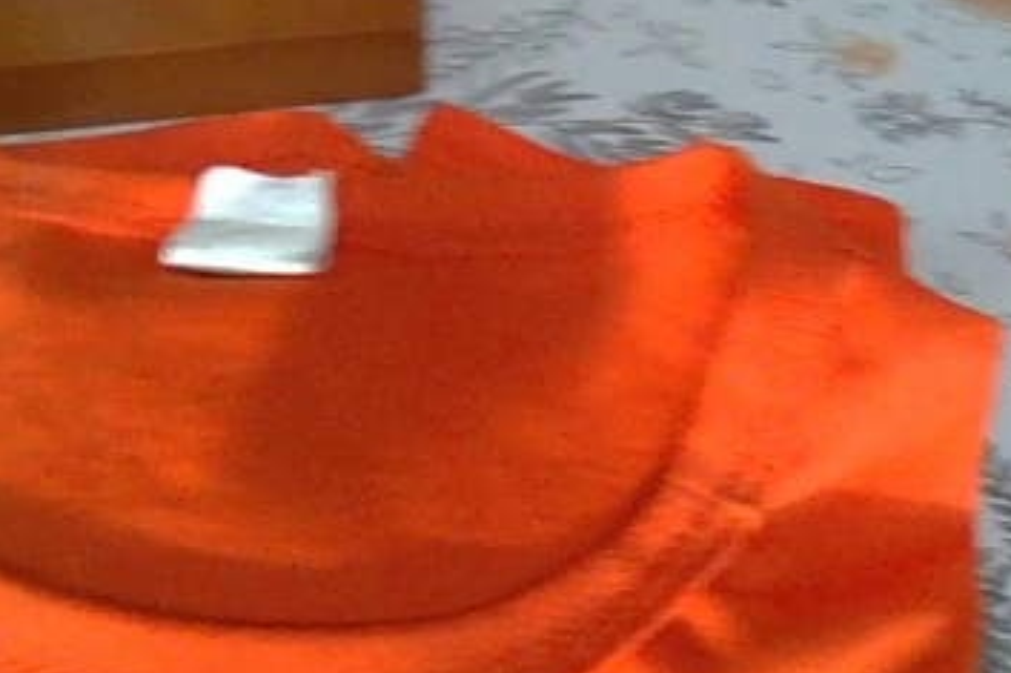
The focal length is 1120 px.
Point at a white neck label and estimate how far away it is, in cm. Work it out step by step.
Pixel: (250, 219)
Edges: (183, 218), (332, 226)
Size in pixels = √((332 − 183)² + (226 − 218)²) = 149 px
Actual size ≈ 2.4 cm
Distance from the camera = focal length × actual size / size in pixels = 1120 × 2.4 / 149 = 18.0 cm
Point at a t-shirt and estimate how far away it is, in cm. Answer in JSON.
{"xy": [373, 605], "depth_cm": 13.8}
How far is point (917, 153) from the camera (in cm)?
23.4
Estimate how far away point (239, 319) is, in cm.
16.2
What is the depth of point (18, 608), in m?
0.135
